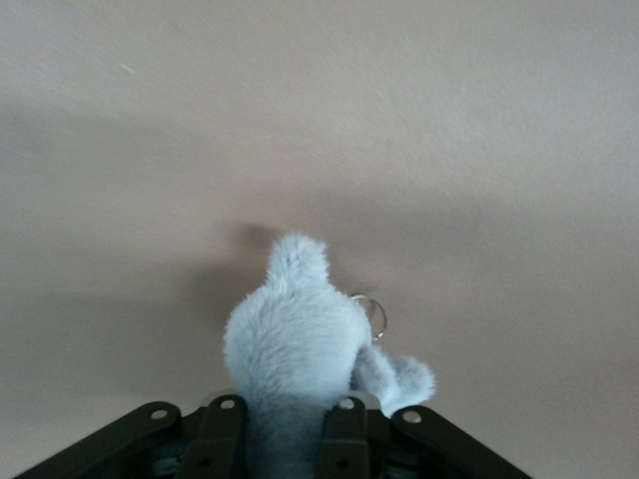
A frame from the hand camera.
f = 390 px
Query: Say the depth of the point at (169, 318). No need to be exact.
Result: Around 18 cm.
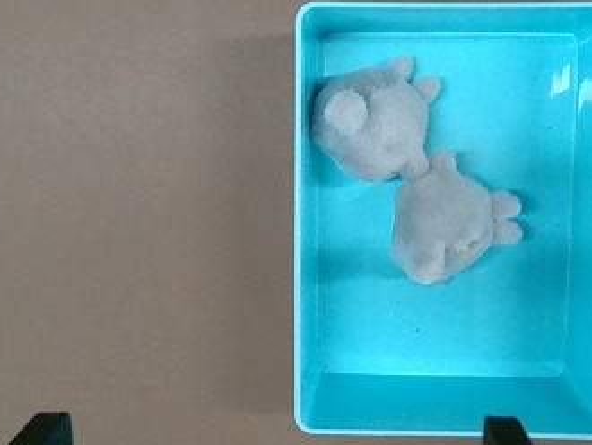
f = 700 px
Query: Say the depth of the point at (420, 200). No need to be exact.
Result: Around 53 cm.
